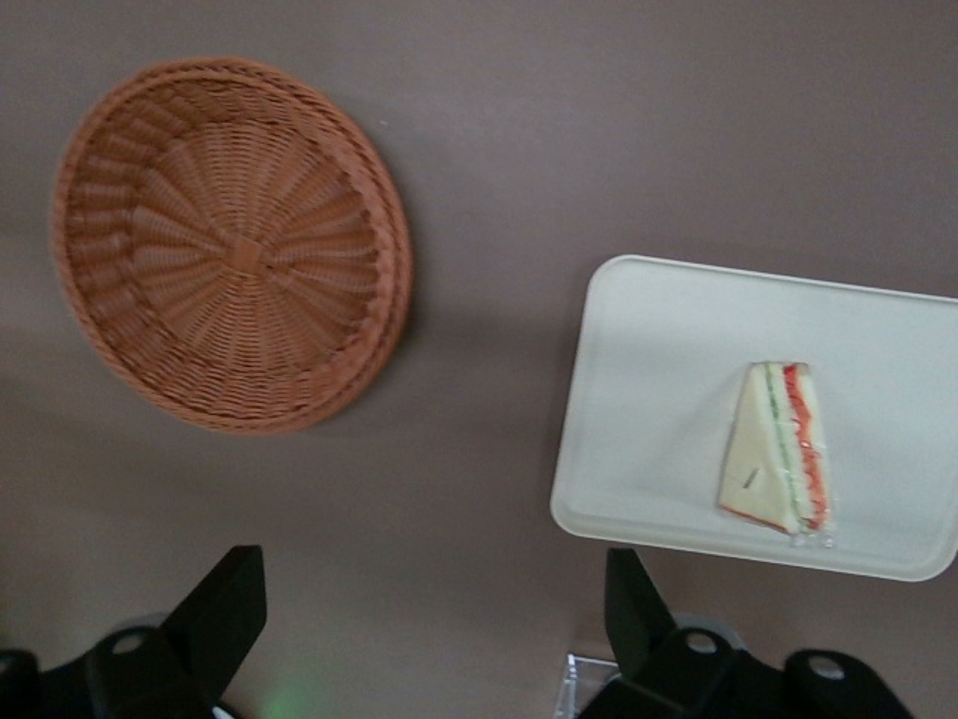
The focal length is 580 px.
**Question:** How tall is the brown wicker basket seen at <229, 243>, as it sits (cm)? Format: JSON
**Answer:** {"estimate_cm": 5.9}

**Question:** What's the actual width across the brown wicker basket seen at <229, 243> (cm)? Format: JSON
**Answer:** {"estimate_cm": 28.7}

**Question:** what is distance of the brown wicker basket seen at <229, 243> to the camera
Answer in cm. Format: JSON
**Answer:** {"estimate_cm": 49.1}

